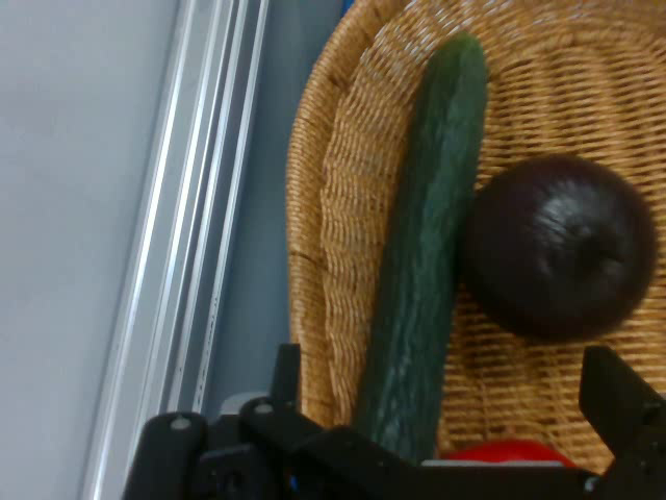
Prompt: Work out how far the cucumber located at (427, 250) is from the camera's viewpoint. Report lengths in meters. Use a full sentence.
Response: The camera is separated from the cucumber located at (427, 250) by 0.29 m.

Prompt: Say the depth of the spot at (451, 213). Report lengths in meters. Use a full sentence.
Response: From the lens, the spot at (451, 213) is about 0.29 m away.

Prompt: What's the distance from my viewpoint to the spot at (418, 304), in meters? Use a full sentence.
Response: The z-distance from the camera to the spot at (418, 304) is 0.28 m.

